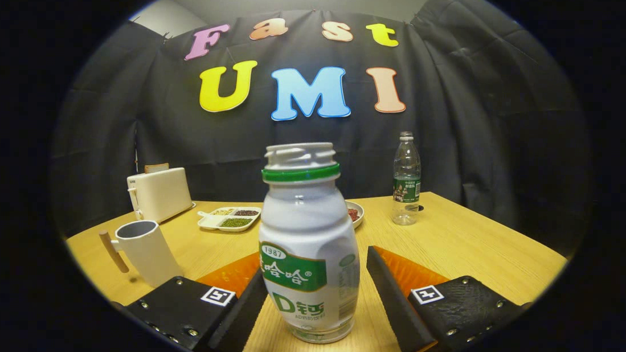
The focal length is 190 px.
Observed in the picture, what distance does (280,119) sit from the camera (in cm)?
77.0

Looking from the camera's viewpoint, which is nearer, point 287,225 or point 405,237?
point 287,225

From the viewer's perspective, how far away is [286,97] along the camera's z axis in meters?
0.761

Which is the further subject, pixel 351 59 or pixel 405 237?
pixel 351 59

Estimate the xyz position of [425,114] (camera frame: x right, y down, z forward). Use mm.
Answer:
(532, -339, 729)

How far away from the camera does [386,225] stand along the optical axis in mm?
382

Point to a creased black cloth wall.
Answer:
[496,136]

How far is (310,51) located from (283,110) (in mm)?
407

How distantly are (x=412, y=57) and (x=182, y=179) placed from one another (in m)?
1.257

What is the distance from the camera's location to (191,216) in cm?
49.0

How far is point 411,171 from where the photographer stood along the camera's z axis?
1.137 ft

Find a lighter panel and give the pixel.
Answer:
(166, 19)

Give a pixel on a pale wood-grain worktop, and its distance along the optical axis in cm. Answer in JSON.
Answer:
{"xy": [467, 244], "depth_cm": 22.4}

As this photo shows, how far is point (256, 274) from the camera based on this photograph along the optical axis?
9.9cm

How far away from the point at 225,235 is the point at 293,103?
2.176 feet

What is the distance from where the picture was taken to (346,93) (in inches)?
29.82

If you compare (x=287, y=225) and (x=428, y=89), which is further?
(x=428, y=89)

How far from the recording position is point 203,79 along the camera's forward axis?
0.753 m

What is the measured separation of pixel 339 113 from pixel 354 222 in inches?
23.03

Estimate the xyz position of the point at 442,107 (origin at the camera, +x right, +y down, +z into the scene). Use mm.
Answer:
(616, -380, 680)
